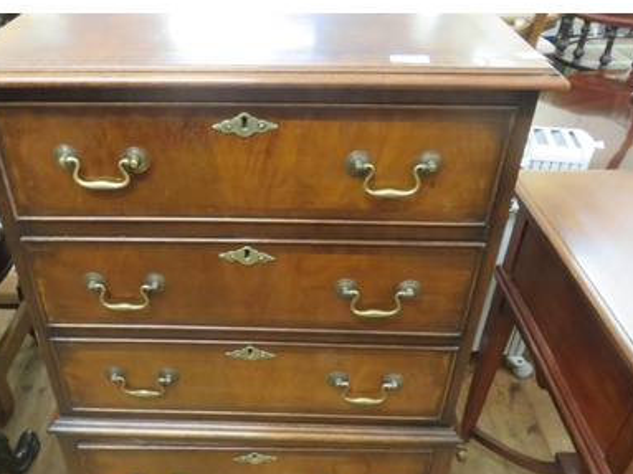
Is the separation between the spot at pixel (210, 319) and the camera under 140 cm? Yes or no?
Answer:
yes
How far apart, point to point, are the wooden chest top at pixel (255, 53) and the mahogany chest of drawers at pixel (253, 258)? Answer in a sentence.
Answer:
The 3D distance between the wooden chest top at pixel (255, 53) and the mahogany chest of drawers at pixel (253, 258) comes to 243 mm.
